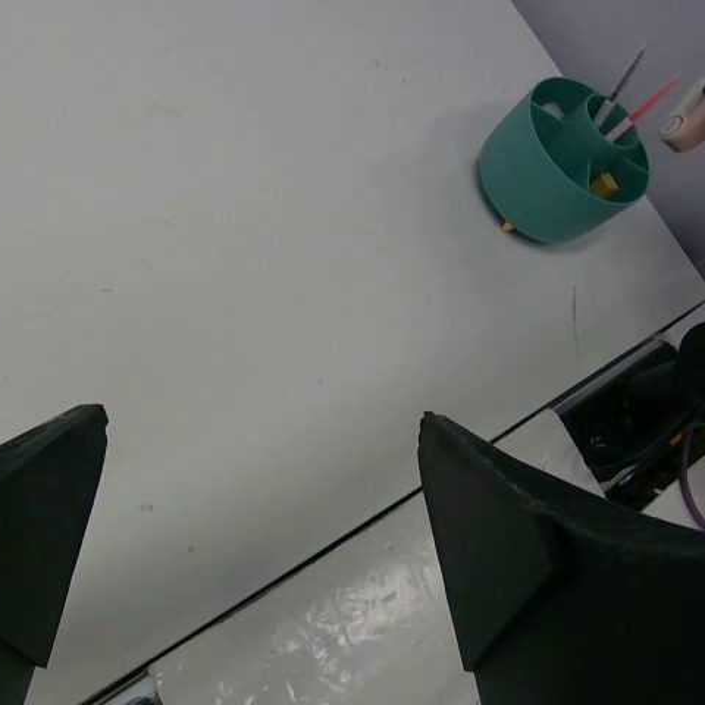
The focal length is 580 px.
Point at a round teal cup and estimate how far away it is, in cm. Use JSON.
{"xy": [541, 157], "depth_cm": 51.8}
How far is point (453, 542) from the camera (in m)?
0.118
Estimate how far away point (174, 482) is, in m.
0.394
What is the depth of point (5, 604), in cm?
9.8
